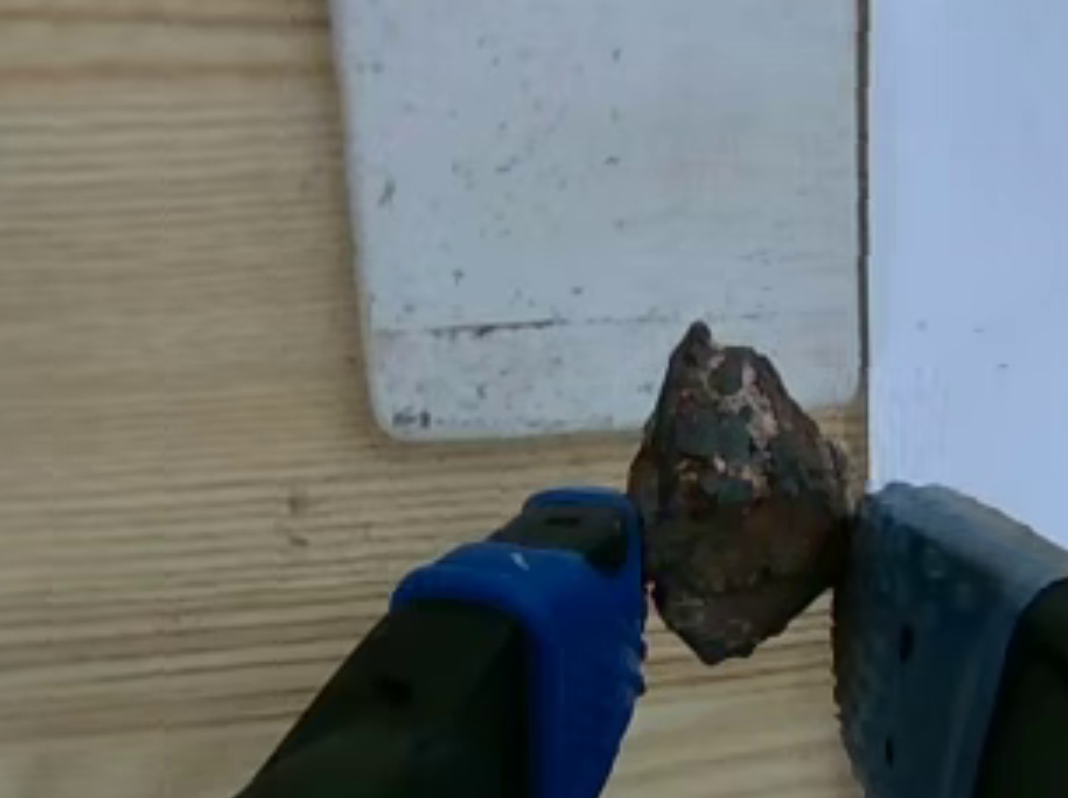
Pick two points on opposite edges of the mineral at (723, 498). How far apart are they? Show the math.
True size ≈ 2.5 cm
Edges: (652, 412), (810, 604)
Size in the image = √((810 − 652)² + (604 − 412)²) = 249 px
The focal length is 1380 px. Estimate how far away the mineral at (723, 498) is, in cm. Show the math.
Distance = focal length × true size ÷ size in the image = 1380 × 2.5 ÷ 249 = 13.9 cm
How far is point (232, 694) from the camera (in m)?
0.186
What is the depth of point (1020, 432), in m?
0.192
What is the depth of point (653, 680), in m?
0.199
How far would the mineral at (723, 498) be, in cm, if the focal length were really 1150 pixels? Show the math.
Distance = focal length × true size ÷ size in the image = 1150 × 2.5 ÷ 249 = 11.5 cm
